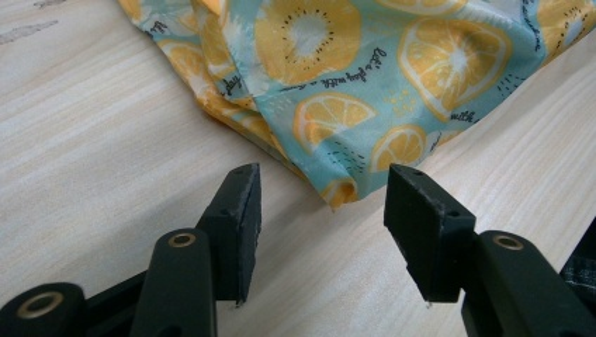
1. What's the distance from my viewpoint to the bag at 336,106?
12 cm.
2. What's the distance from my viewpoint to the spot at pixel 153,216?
13 cm.
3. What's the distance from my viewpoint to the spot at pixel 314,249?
14 cm.
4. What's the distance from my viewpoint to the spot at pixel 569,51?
22 cm.
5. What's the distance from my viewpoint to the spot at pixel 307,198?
15 cm.
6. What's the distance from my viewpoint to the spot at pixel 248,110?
13 cm.
